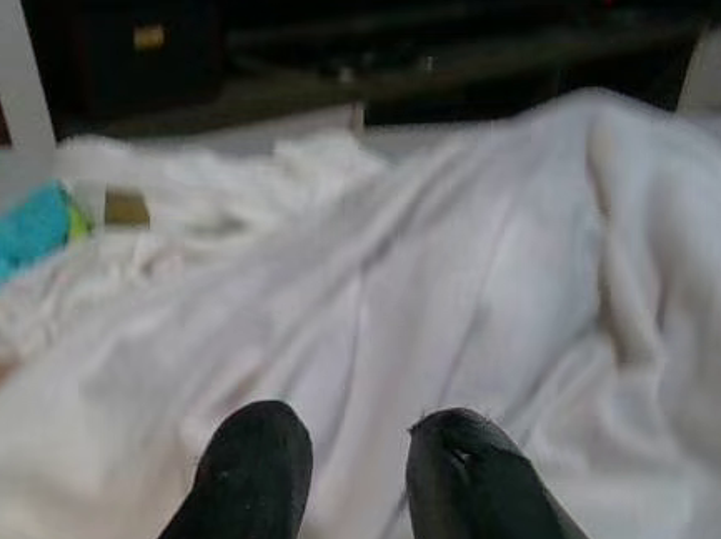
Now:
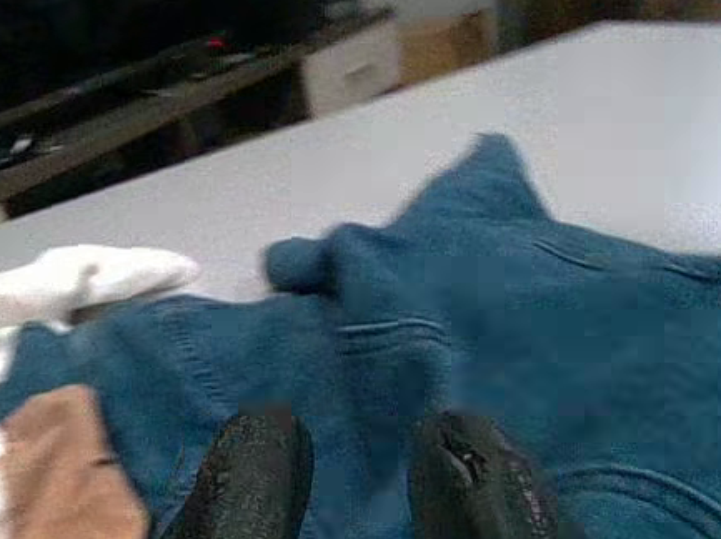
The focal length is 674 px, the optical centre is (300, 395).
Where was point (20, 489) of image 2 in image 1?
out of view
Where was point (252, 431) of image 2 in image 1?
on the gripper
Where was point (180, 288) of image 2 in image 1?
out of view
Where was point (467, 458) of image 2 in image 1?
on the gripper
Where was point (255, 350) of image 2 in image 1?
out of view
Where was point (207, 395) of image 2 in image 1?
out of view
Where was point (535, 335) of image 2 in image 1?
out of view
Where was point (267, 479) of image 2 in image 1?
on the gripper
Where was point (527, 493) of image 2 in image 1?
on the gripper
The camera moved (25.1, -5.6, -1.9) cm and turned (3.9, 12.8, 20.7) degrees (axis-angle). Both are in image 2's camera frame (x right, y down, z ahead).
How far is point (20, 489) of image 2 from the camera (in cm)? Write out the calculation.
In image 1: out of view, so can't triangulate
Depth ≈ 23.4 cm
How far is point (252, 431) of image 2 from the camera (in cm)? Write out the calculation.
In image 1: it moves with the camera, so can't triangulate
Depth ≈ 8.4 cm
